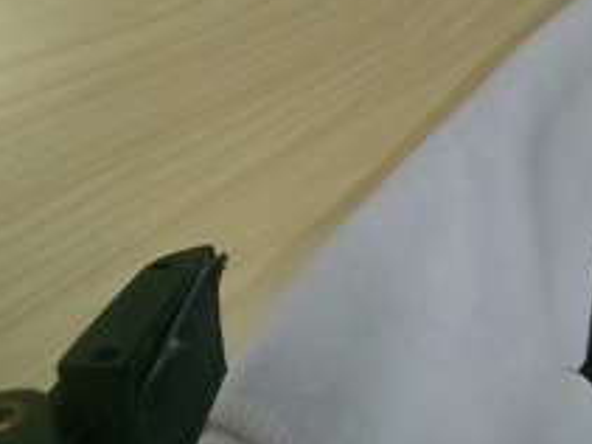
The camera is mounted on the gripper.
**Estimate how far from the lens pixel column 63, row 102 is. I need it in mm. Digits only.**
211

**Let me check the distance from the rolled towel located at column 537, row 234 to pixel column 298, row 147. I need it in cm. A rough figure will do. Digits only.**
9

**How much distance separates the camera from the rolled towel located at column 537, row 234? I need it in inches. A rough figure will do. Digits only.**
8

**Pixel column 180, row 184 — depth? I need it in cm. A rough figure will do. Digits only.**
20

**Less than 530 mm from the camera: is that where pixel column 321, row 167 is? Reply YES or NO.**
YES

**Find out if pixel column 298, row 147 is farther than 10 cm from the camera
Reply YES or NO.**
YES

